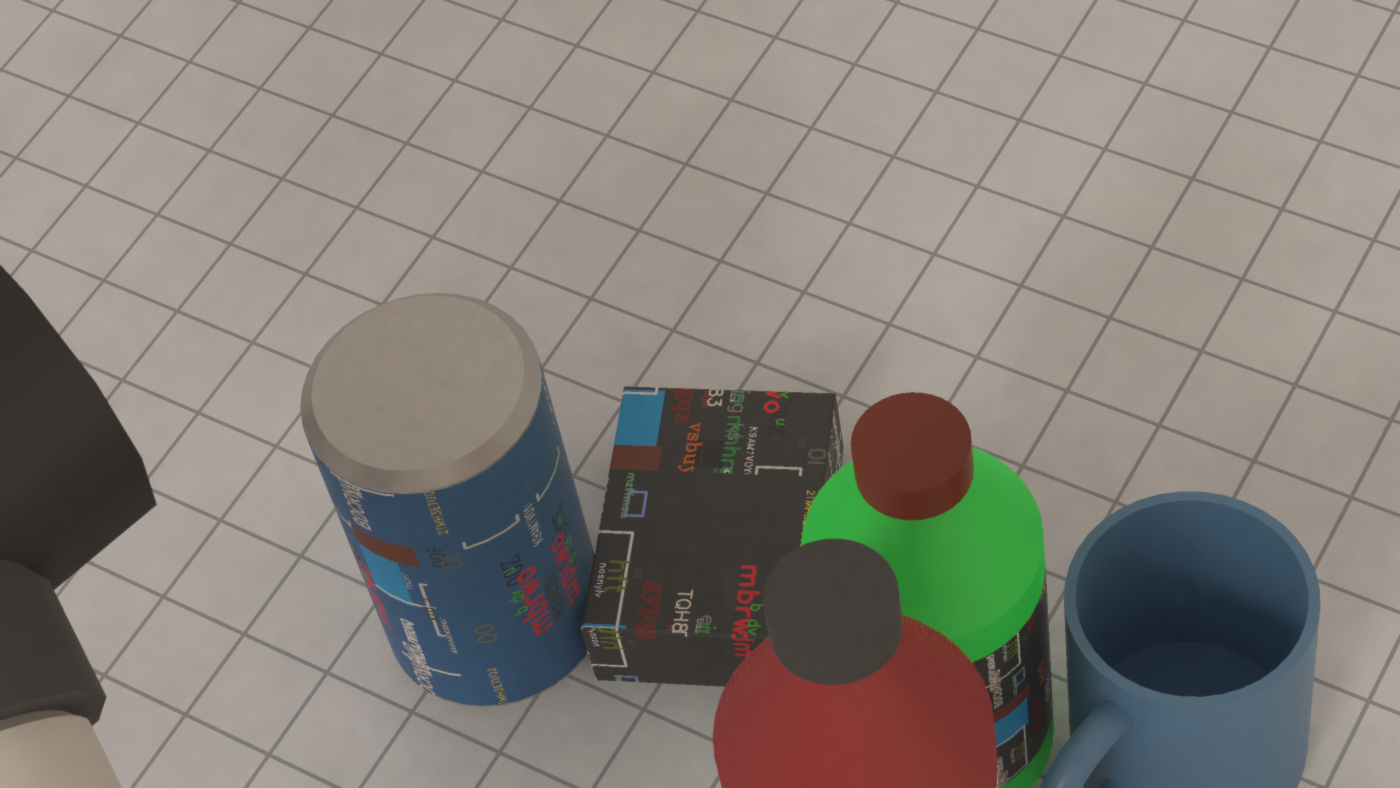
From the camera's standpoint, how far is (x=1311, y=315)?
914 millimetres

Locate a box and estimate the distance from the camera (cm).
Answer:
[700,526], 86.0 cm

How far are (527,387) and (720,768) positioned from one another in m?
0.14

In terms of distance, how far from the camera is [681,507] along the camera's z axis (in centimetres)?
86.5

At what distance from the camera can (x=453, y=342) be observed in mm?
794

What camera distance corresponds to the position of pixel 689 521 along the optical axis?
862 millimetres

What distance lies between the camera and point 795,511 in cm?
85.9

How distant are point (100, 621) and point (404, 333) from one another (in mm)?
171

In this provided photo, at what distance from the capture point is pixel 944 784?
2.204 feet

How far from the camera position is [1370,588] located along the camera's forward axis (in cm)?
85.5

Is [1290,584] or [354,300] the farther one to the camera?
[354,300]

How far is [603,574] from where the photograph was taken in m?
0.85

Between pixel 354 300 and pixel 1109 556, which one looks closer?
pixel 1109 556

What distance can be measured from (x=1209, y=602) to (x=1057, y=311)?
134 mm

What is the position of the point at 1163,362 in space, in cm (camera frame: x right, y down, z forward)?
(14.4, -1.0, 91.1)

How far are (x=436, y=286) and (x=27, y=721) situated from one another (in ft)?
1.27

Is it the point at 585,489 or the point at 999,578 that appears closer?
the point at 999,578

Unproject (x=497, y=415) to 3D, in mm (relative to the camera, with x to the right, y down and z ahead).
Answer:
(-54, 6, 778)
